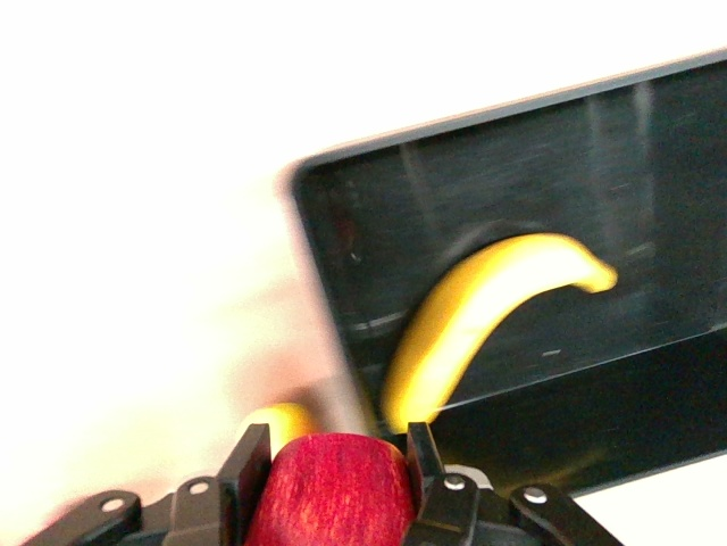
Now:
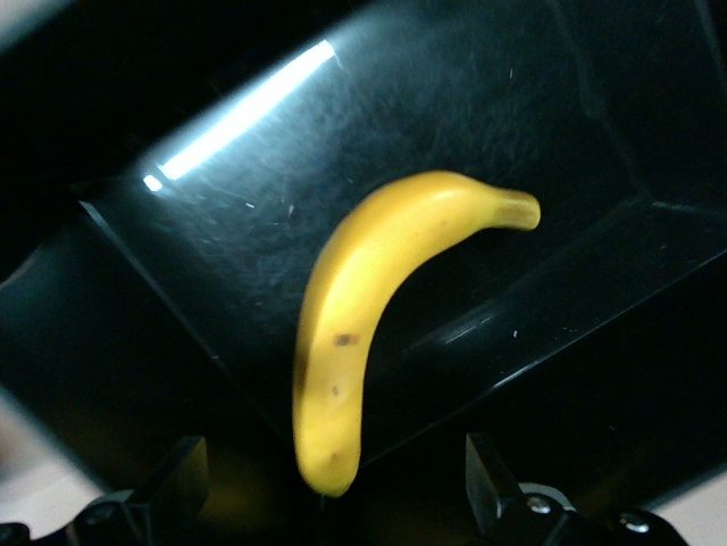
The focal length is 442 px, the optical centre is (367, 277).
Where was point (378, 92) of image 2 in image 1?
[539, 167]
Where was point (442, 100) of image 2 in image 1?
[575, 186]
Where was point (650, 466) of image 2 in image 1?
[634, 454]
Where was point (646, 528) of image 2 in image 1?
on the gripper
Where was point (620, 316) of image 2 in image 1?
[619, 358]
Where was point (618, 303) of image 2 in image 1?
[621, 349]
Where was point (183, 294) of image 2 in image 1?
[352, 260]
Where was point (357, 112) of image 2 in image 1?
[521, 175]
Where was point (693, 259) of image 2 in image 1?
[675, 334]
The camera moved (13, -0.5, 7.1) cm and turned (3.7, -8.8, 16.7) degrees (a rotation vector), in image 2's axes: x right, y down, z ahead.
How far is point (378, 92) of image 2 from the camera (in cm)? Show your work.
In image 1: (539, 167)
Lens distortion: small
Without the rotation = (539, 167) rotated by (-3.7, 8.8, -16.7) degrees = (580, 133)
Disparity in x = 580 - 378 = 202 px
Pixels from centre = 580 - 367 = 213 px
Depth = (focal length * move right - pixels from centre * move ahead) / disparity = (442 * 13 - 213 * 7.1) / 202 = (5746 - 1512.3) / 202 = 4233.7 / 202 = 21.0 cm
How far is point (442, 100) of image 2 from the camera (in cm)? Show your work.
In image 1: (575, 186)
Lens distortion: small
Without the rotation = (575, 186) rotated by (-3.7, 8.8, -16.7) degrees = (625, 139)
Disparity in x = 625 - 442 = 183 px
Pixels from centre = 625 - 367 = 258 px
Depth = (focal length * move right - pixels from centre * move ahead) / disparity = (442 * 13 - 258 * 7.1) / 183 = (5746 - 1831.8) / 183 = 3914.2 / 183 = 21.4 cm
